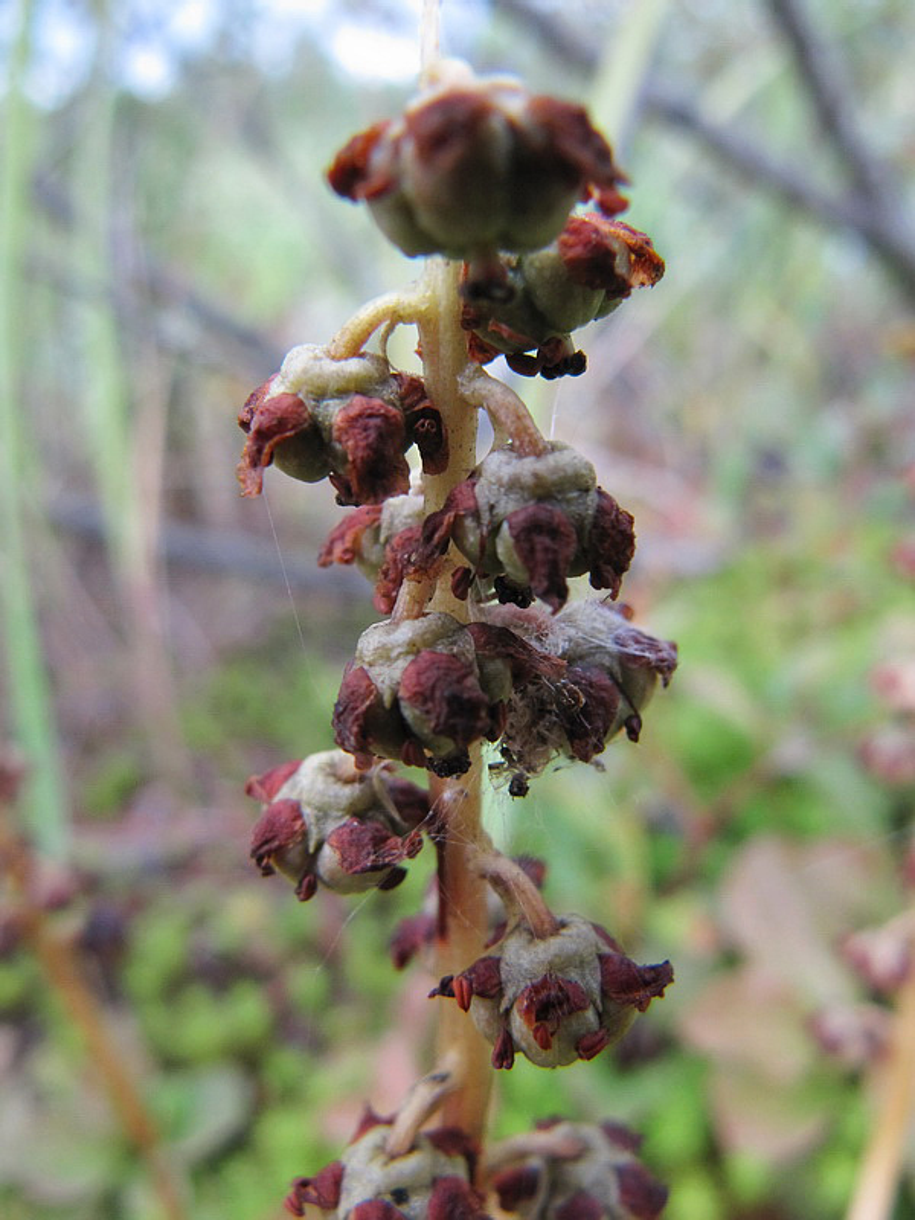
Please give distance of the plant stem near [462, 789] from the withered petal near [545, 549]. Answer in a sentence. Answer: The vector from the plant stem near [462, 789] to the withered petal near [545, 549] has a length of 1.0 cm.
